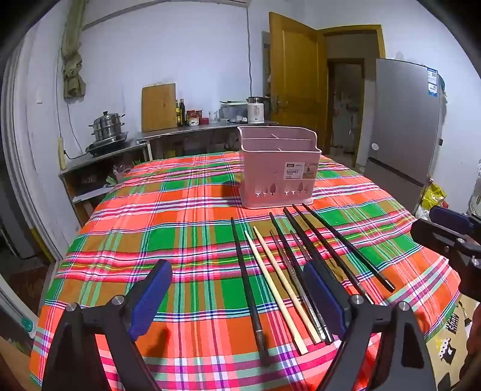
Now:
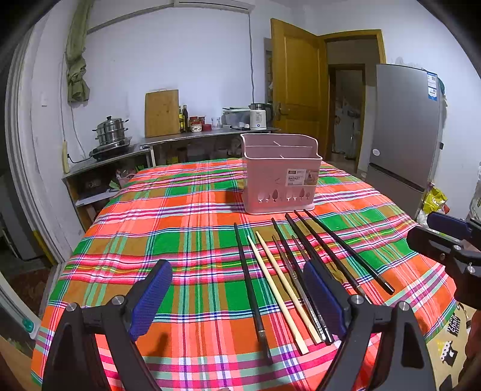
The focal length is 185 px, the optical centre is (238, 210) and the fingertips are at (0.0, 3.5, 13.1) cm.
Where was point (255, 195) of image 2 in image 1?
[253, 189]
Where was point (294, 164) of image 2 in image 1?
[292, 157]
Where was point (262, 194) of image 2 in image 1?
[260, 187]
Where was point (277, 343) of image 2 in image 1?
[275, 343]
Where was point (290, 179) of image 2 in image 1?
[288, 172]
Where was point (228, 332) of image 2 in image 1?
[225, 331]
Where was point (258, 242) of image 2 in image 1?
[256, 237]
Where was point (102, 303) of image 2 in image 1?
[98, 302]
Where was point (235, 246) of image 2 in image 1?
[232, 241]
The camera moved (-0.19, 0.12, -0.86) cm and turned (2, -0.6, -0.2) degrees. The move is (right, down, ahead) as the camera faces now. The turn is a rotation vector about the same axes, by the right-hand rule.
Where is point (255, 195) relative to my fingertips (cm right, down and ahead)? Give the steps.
Same point in image 1: (253, 189)
Lens distortion: small
Without the rotation = (253, 189) rotated by (-2, 0.6, 0.2) degrees = (255, 196)
Shift in y = 196 - 195 = 1 px, too small to triangulate
Depth: about 34.4 cm
Right of the camera = (x - centre x) * depth / focal length = (255 - 238) * 34.4 / 185 = 3.2 cm
Down from the camera = (y - centre y) * depth / focal length = (195 - 210) * 34.4 / 185 = -2.8 cm
From the fingertips = (right, down, depth) - fingertips = (3.2, -2.8, 34.4) - (0.0, 3.5, 13.1) = (3.2, -6.3, 21.3) cm
Would closing now pinch that exact spot? no
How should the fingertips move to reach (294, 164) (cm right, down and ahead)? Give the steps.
Same point in image 1: (292, 157)
Lens distortion: small
Without the rotation = (292, 157) rotated by (-2, 0.6, 0.2) degrees = (294, 164)
Shift in x = 294 - 294 = 0 px, too small to triangulate
Depth: about 31.3 cm
Right of the camera: about 9.9 cm
Down from the camera: about -8.3 cm
From the fingertips = (right, down, depth) - fingertips = (9.9, -8.3, 31.3) - (0.0, 3.5, 13.1) = (9.9, -11.8, 18.2) cm
Would closing now pinch that exact spot? no
